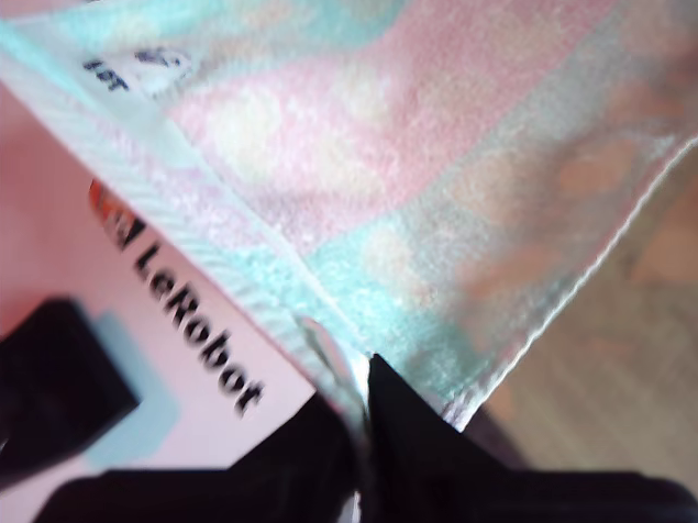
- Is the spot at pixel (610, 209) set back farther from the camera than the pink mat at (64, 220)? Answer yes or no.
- No.
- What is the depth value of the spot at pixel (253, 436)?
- Roughly 28.0 cm.
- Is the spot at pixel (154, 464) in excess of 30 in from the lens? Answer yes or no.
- No.
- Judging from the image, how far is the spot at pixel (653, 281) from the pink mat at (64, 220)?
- Roughly 33.1 cm.
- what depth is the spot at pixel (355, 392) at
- Roughly 10.7 cm.
